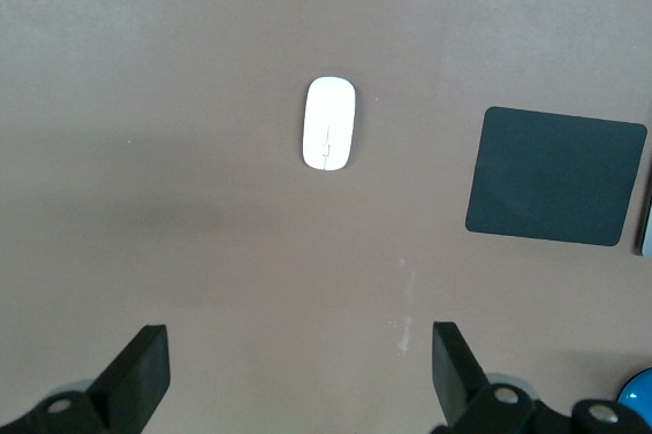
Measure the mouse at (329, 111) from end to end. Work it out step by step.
True span ≈ 11.4 cm
Opposite edges: (324, 170), (333, 76)
Span in pixels = sqrt((333 - 324)^2 + (170 - 76)^2) = 94 px
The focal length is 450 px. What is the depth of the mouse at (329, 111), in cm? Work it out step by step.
Depth = focal length * true span / span in pixels = 450 * 11.4 / 94 = 54.6 cm
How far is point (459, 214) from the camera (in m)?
0.57
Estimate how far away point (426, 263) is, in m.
0.59
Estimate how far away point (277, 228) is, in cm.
57.7
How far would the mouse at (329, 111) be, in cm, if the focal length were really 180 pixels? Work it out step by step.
Depth = focal length * true span / span in pixels = 180 * 11.4 / 94 = 21.8 cm
